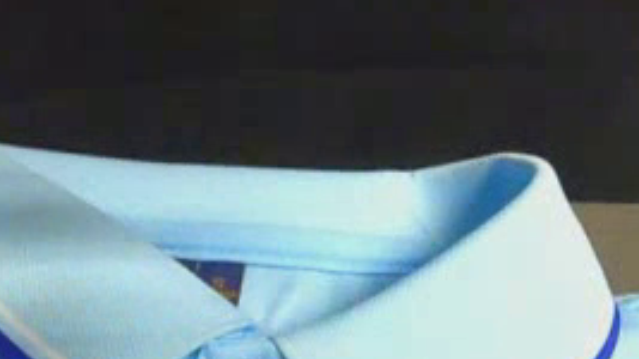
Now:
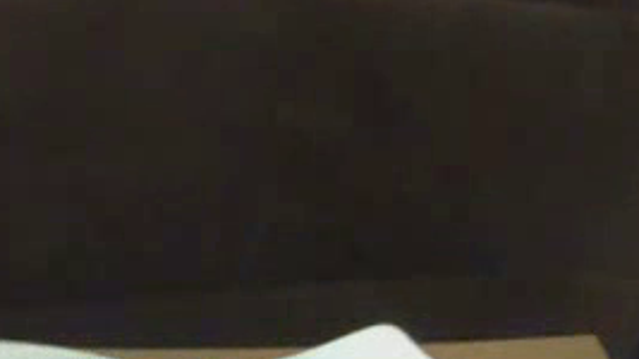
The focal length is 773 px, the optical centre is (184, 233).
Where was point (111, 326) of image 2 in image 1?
[127, 118]
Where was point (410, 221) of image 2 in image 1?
[460, 17]
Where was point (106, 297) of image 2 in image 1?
[123, 90]
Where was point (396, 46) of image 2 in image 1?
out of view
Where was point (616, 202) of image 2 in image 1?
out of view
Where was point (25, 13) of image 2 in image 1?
out of view
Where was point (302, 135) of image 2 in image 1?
out of view
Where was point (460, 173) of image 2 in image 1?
out of view
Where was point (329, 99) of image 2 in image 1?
out of view
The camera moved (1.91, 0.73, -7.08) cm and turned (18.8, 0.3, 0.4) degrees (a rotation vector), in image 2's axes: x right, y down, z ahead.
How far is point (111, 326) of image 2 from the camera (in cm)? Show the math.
Match in image 1: (127, 118)
Lens distortion: too large to triangulate
Depth ~ 81.6 cm
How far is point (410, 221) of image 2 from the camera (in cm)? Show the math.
Match in image 1: (460, 17)
Lens distortion: too large to triangulate
Depth ~ 75.5 cm
